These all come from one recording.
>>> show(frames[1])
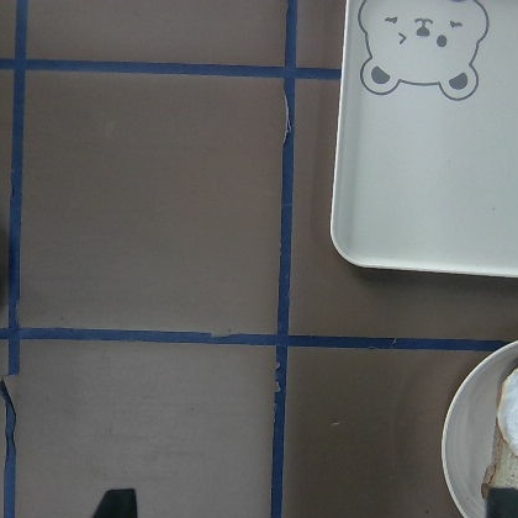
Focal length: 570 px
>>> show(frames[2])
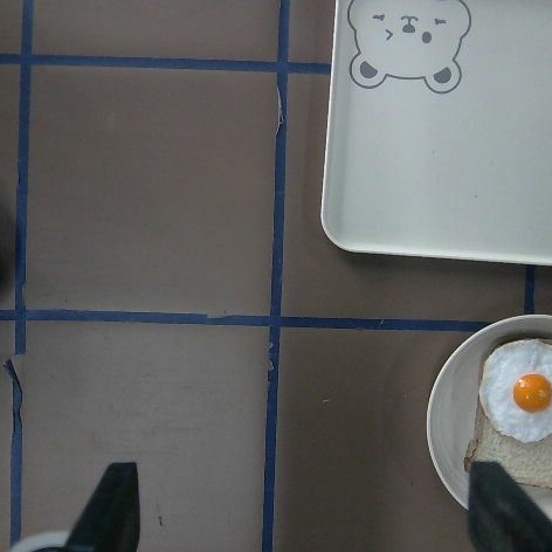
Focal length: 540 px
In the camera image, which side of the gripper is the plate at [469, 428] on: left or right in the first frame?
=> right
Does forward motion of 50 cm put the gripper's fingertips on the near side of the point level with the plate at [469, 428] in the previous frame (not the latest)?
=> no
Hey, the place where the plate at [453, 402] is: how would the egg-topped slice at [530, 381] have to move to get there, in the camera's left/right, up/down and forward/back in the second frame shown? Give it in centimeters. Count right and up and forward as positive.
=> (-6, -2, +2)
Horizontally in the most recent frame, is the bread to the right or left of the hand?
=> right
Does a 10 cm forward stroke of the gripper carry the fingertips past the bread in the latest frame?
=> no
